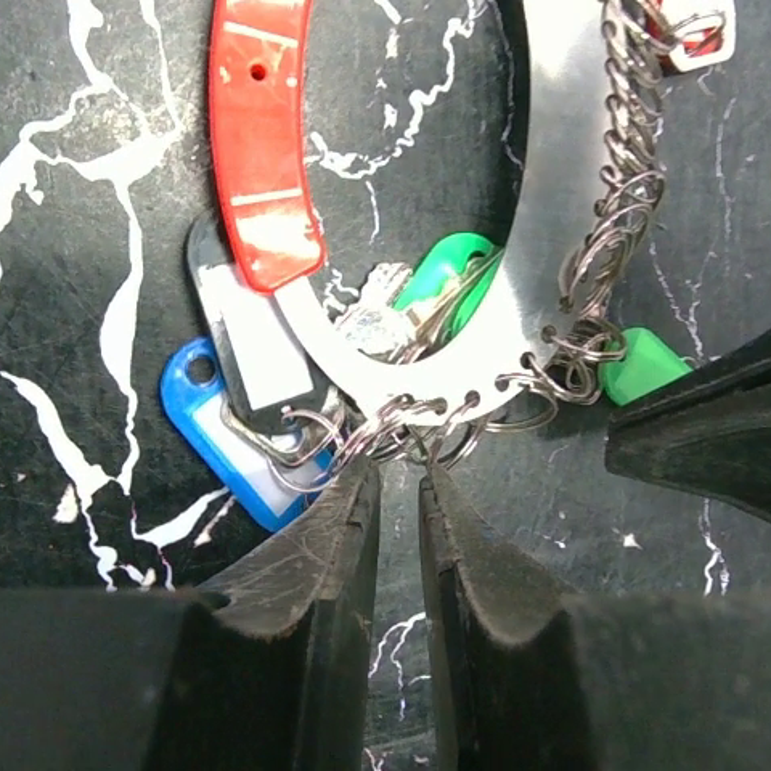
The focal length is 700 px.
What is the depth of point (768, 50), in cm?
19.3
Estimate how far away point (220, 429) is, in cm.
14.5
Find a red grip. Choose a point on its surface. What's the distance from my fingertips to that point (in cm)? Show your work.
Where the fingertips would meet: pixel (395, 475), depth ≈ 14.9 cm
Red grip: pixel (259, 135), depth ≈ 13.4 cm
Forward = object depth − fingertip depth = 13.4 − 14.9 = -1.5 cm
Right of the fingertips ≈ -2.6 cm
Down from the fingertips ≈ -6.7 cm
Total distance = √(forward² + right² + down²) = √((-1.5)² + (-2.6)² + (-6.7)²) = 7.3 cm
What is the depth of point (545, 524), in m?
0.19
